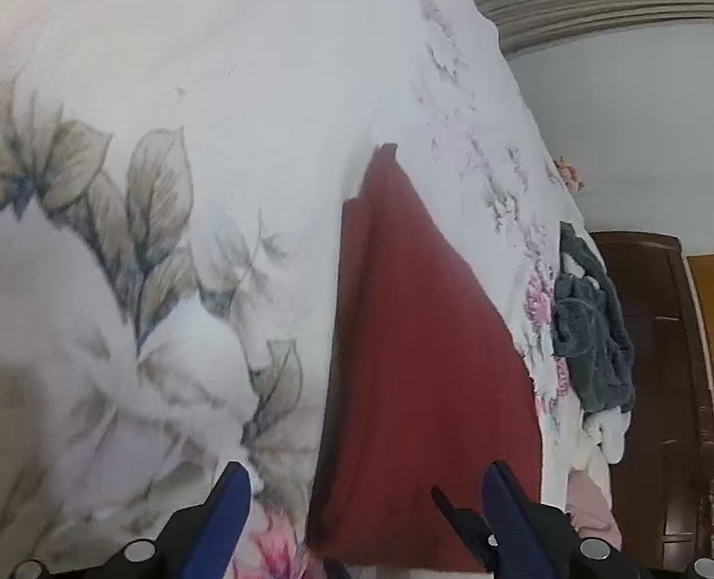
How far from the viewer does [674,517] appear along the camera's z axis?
0.940 m

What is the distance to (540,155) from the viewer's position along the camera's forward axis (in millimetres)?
1167

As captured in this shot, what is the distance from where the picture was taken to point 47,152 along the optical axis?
0.099 m

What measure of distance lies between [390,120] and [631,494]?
4.568ft

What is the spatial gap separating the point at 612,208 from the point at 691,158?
574 mm

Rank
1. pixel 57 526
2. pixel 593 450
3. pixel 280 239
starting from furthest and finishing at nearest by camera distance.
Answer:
pixel 593 450
pixel 280 239
pixel 57 526

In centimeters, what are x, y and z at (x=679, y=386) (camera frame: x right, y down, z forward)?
(122.0, 31.0, 119.3)

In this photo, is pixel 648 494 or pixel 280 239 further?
pixel 648 494

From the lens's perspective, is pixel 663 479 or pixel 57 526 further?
pixel 663 479

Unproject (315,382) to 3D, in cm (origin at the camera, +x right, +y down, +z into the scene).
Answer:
(-1.9, 4.3, 19.1)

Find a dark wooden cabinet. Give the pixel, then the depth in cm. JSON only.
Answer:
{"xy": [662, 385], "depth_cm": 122.2}

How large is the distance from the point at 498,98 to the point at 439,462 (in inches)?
33.87

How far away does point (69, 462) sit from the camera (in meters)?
0.088

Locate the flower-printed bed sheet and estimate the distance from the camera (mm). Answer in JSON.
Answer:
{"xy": [107, 120], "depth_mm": 120}

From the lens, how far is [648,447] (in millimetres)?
1119

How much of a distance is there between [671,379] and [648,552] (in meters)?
0.652

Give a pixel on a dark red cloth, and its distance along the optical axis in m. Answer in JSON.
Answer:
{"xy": [421, 371], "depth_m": 0.279}

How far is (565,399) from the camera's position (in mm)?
848

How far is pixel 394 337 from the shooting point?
0.257 metres

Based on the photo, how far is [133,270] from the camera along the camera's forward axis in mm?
122
